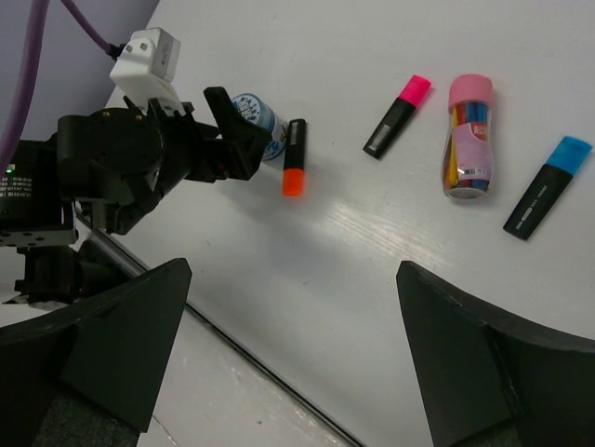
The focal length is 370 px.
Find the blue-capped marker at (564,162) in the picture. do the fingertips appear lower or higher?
lower

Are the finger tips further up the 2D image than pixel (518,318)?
yes

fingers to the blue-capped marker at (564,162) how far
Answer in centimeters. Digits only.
31.8

